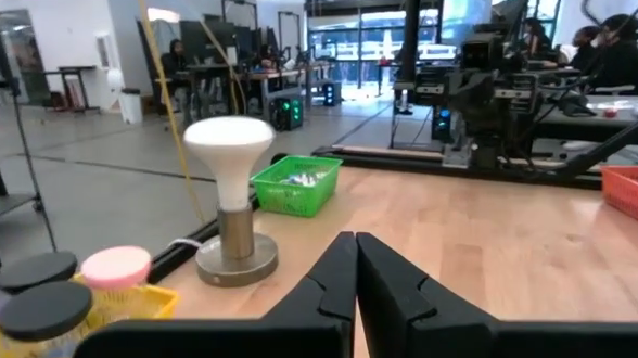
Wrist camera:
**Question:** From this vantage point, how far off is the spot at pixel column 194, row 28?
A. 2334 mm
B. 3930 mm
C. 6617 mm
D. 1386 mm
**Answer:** B

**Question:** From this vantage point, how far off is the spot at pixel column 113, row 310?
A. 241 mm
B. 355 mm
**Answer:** A

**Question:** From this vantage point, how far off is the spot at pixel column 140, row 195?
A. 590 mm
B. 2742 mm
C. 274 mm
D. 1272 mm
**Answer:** B

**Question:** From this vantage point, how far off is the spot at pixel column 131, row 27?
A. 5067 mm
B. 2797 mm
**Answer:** A

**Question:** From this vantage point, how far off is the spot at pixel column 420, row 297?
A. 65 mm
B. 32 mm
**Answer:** A

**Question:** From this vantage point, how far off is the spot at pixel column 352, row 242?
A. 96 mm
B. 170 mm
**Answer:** A

